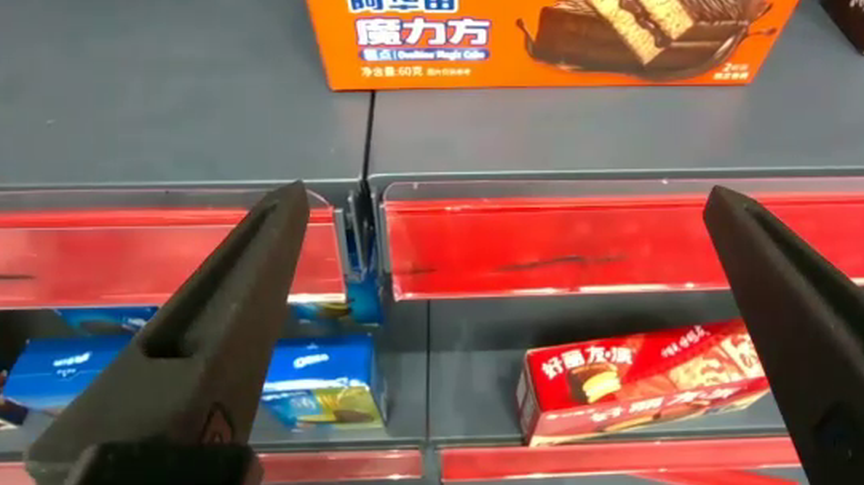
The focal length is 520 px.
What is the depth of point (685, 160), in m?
0.196
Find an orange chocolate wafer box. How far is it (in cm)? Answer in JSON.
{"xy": [556, 2], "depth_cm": 18.7}
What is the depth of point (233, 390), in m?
0.083
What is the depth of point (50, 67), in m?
0.220
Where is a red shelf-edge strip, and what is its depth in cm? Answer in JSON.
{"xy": [604, 241], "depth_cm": 19.6}
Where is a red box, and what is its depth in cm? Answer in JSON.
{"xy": [652, 377], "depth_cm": 45.2}
